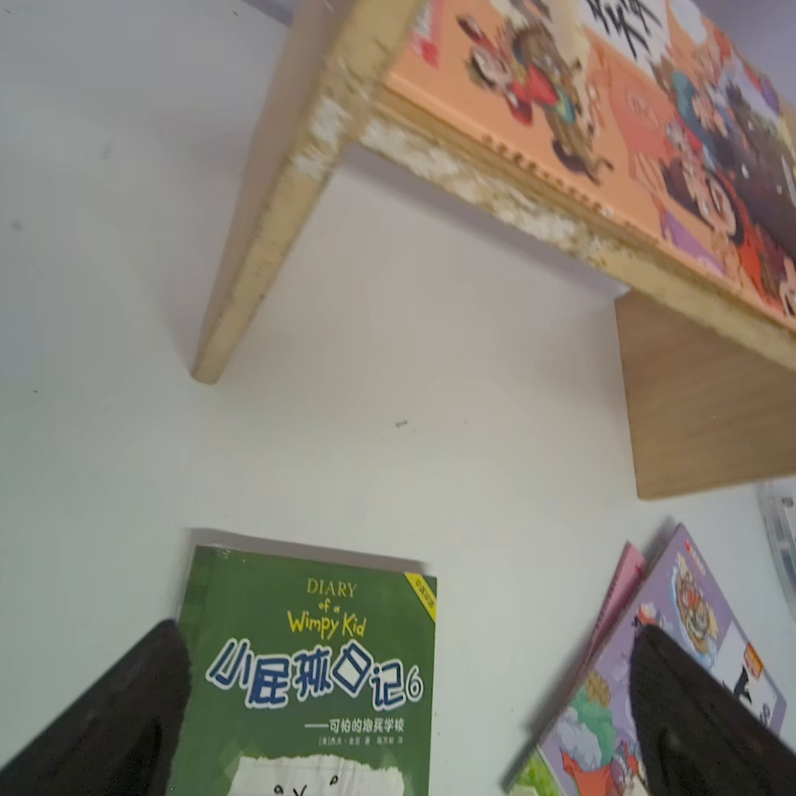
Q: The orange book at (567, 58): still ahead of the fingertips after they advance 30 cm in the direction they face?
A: nope
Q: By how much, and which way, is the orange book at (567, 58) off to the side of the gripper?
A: 5.8 cm to the right
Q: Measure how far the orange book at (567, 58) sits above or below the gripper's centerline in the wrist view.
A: 9.7 cm up
